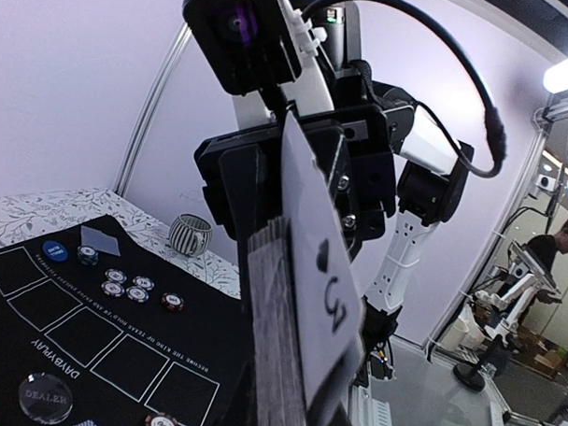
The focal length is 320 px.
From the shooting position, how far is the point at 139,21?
646 millimetres

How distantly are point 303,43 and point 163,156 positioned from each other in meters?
0.84

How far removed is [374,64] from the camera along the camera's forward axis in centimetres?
72.5

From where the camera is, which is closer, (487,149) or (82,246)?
(82,246)

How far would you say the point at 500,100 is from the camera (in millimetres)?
668

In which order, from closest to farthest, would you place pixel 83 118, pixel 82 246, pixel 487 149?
1. pixel 82 246
2. pixel 83 118
3. pixel 487 149

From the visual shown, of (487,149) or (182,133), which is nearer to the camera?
(487,149)

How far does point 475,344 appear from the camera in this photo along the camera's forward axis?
937 mm

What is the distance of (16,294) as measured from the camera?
12.55 inches

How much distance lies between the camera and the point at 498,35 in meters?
0.64

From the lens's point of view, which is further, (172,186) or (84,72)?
(172,186)

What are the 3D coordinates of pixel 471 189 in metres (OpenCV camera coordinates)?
(0.479, -0.061, 0.719)

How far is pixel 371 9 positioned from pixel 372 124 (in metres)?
0.76

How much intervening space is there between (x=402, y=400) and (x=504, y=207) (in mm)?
547

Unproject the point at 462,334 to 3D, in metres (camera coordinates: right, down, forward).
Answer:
(0.564, 0.384, 0.846)

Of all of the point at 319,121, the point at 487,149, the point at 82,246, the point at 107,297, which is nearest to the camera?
the point at 319,121

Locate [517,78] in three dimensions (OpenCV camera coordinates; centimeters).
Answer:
(62.7, -36.1, 64.7)

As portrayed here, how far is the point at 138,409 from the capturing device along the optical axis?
28.6 centimetres

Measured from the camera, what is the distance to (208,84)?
0.83 metres

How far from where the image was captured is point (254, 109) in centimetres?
15.5

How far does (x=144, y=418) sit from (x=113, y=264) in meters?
0.32

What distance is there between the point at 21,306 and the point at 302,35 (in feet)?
1.47

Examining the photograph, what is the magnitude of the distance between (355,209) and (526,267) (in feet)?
3.13
